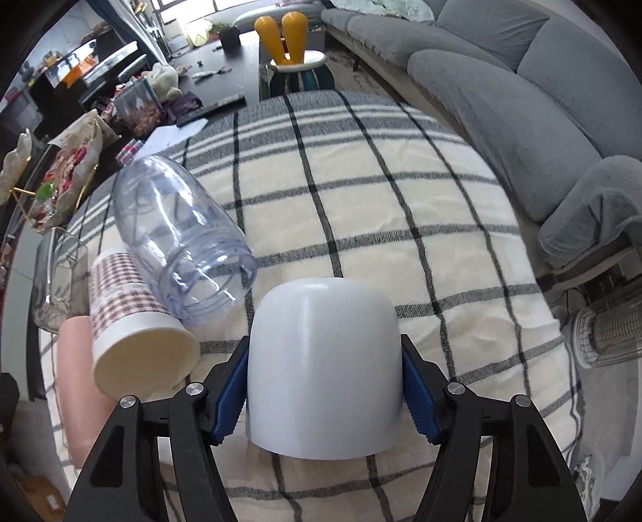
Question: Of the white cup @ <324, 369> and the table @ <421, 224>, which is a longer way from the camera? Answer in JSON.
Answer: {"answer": "table"}

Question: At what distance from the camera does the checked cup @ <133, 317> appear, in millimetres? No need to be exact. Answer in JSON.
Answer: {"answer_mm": 93}

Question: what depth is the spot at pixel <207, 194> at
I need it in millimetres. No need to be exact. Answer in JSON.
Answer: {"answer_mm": 131}

